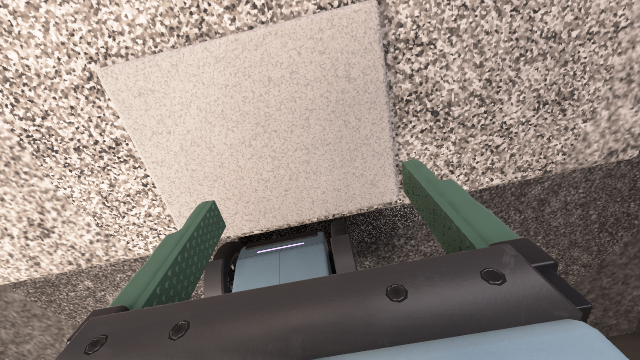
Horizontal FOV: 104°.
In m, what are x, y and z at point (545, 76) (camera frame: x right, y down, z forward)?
(0.226, -0.104, 0.255)

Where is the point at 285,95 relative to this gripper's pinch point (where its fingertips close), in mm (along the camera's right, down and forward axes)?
(-26, -89, 88)

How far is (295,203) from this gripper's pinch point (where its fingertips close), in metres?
0.136

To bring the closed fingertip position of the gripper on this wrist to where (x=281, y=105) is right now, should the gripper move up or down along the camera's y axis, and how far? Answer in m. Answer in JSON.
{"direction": "up", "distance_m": 0.081}

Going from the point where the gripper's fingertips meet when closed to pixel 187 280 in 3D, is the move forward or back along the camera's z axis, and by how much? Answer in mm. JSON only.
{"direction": "back", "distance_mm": 41}

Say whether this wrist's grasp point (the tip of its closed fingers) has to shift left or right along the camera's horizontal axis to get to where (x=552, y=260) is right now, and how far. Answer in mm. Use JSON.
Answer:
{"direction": "right", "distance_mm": 68}

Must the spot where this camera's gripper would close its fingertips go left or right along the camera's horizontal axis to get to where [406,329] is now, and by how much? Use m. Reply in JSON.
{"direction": "right", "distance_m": 0.023}

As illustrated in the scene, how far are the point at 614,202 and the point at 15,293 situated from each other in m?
2.887

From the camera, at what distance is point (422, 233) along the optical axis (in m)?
1.198

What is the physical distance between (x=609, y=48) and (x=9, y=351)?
2538 millimetres

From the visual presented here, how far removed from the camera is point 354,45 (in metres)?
0.227

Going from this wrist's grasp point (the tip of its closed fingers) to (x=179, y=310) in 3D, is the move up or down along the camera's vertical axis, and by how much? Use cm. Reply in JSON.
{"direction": "down", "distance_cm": 2.4}

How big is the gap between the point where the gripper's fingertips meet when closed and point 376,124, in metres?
0.137

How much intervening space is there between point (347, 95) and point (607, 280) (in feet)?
6.515

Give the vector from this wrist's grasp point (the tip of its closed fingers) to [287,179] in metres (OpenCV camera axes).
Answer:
(-0.029, -0.010, 0.122)

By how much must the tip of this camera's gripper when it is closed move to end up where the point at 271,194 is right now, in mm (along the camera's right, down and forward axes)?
(-47, 7, 128)

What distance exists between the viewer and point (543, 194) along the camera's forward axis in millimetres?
1141

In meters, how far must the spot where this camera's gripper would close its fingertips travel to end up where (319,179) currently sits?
0.124

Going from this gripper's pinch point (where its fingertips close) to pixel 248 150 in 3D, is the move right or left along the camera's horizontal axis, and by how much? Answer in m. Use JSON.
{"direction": "left", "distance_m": 0.067}

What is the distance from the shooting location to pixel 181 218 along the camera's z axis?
288 millimetres
